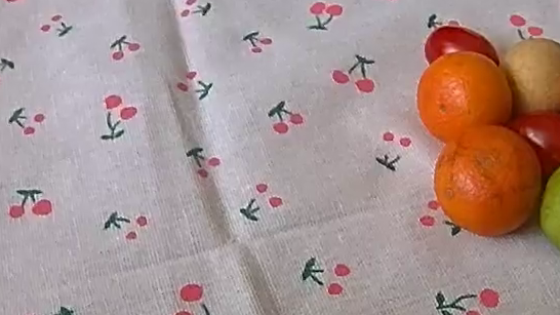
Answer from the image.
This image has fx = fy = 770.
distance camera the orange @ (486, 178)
~205 millimeters
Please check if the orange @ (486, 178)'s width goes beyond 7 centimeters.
nope
